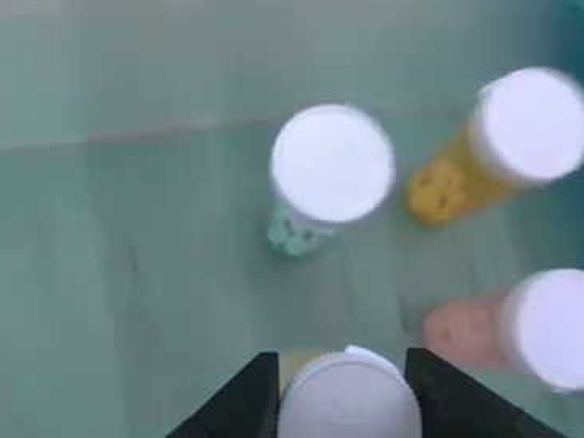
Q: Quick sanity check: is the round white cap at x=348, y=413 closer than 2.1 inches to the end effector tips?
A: yes
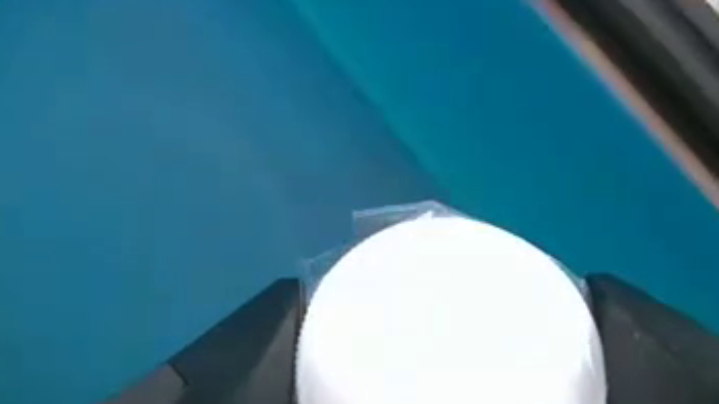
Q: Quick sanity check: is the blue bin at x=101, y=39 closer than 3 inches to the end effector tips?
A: no
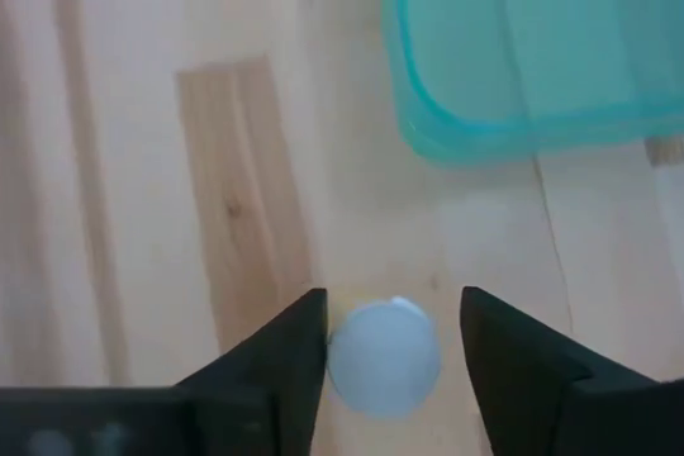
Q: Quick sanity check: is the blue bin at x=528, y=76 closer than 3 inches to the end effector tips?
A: no
